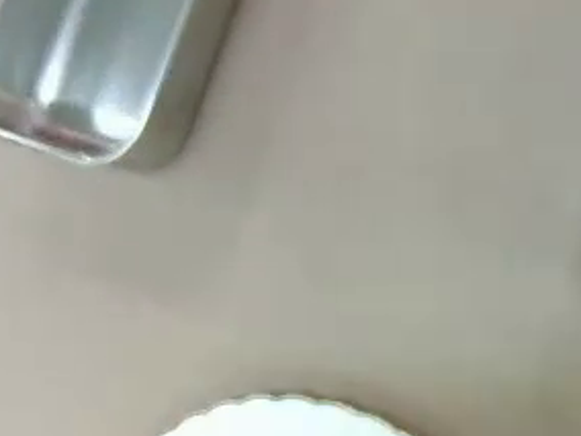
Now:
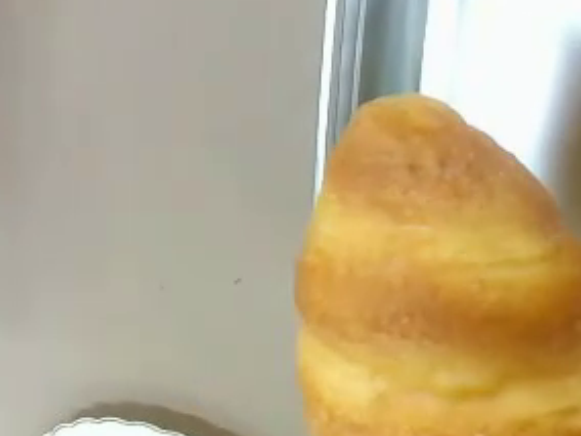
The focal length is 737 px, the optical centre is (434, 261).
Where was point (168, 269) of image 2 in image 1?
[407, 263]
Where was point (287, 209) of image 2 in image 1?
[543, 223]
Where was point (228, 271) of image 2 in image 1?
[470, 271]
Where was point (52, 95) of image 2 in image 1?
[331, 89]
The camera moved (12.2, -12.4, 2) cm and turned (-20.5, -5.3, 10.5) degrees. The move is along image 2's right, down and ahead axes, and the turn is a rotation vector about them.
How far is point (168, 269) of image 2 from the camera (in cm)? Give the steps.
In image 1: (407, 263)
Lens distortion: too large to triangulate
Depth ≈ 30.3 cm
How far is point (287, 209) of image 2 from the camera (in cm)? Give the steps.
In image 1: (543, 223)
Lens distortion: small
Without the rotation = (543, 223) rotated by (20.5, 5.3, -10.5) degrees = (592, -90)
Parallax in x = 592 - 287 = 305 px
Pixels from centre = 592 - 434 = 158 px
Depth = (focal length · move right - pixels from centre · move ahead) / parallax = (737 · 12.2 - 158 · 2) / 305 = (8991.4 - 316) / 305 = 8675.4 / 305 = 28.4 cm
